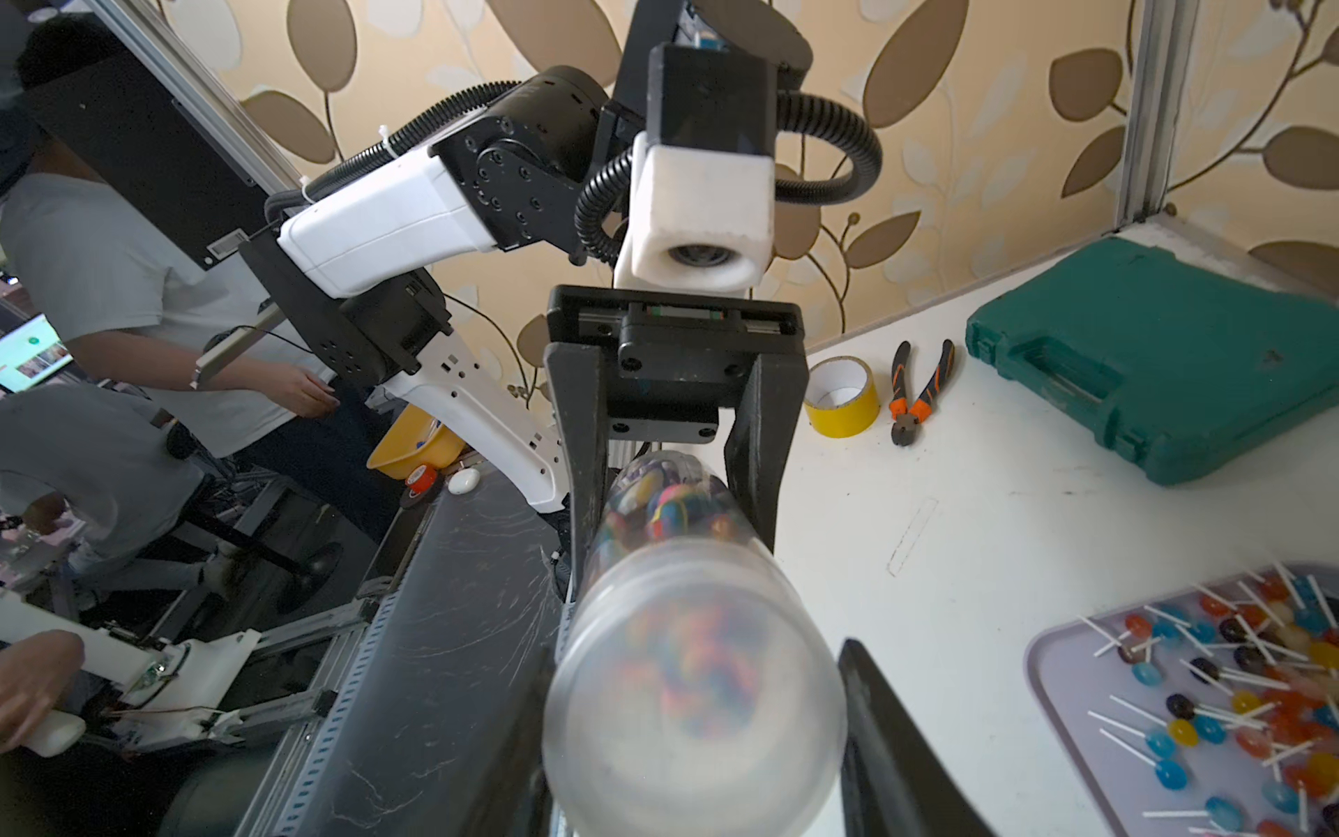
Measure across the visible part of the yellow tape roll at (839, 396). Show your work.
True size ≈ 9.9 cm
Edge pixels: (830, 359), (849, 436)
Size in the image = √((849 - 830)² + (436 - 359)²) = 79 px
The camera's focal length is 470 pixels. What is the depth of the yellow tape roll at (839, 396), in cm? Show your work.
Distance from the camera = focal length × true size / size in the image = 470 × 9.9 / 79 = 58.9 cm
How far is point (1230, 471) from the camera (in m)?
0.378
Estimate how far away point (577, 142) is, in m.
0.244
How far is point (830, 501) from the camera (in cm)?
52.6
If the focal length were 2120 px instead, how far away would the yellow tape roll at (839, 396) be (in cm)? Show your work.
Distance from the camera = focal length × true size / size in the image = 2120 × 9.9 / 79 = 265.7 cm
